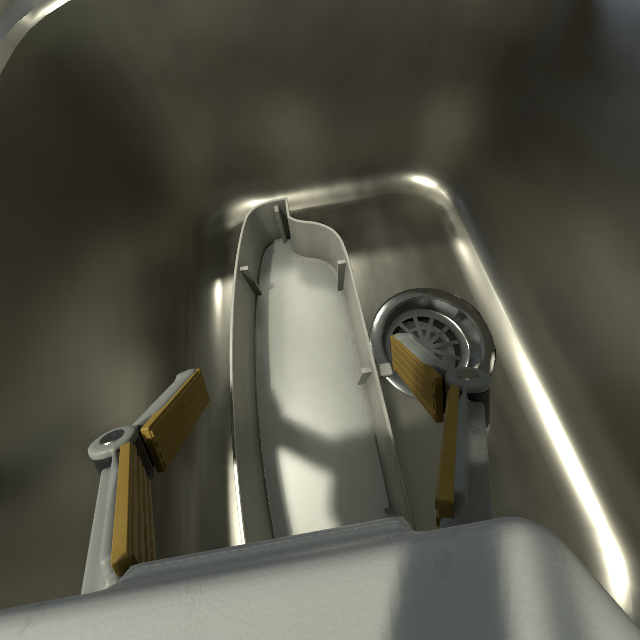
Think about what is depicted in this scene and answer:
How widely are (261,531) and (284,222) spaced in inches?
10.37

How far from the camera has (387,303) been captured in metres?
0.270

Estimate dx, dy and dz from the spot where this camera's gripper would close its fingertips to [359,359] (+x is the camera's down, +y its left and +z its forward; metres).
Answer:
(0.002, -0.048, 0.073)

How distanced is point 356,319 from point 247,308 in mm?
100

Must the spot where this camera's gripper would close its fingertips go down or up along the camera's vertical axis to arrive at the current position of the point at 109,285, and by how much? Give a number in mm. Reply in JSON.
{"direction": "up", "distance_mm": 56}

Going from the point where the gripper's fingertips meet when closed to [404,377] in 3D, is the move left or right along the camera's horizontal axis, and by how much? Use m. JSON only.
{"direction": "right", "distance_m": 0.062}

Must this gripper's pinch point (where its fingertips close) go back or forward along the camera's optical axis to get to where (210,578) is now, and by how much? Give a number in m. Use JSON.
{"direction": "back", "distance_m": 0.126}

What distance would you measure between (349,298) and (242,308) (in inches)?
3.72

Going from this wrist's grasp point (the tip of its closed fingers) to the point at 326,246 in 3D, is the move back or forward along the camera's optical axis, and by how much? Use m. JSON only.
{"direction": "forward", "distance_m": 0.097}

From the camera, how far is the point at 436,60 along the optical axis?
0.787 ft

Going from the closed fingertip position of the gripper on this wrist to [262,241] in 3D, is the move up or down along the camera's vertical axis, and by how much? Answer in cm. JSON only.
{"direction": "up", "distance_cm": 11.7}

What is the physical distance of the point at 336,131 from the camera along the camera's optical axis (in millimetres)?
283

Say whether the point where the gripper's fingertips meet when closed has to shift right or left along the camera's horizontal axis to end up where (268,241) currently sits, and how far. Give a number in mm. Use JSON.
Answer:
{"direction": "left", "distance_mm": 43}

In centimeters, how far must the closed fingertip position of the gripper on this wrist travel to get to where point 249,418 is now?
7.4

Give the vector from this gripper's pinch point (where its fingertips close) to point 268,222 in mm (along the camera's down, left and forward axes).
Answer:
(-133, 40, 110)

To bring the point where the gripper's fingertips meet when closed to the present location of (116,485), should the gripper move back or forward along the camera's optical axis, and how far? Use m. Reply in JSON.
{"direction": "back", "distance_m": 0.081}

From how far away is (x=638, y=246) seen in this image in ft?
0.521

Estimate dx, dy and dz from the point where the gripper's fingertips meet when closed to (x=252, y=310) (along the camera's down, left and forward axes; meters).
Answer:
(-0.043, 0.052, 0.095)

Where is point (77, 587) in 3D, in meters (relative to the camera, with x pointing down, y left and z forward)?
(0.122, 0.110, 0.124)

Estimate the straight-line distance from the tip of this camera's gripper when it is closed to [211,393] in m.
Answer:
0.116
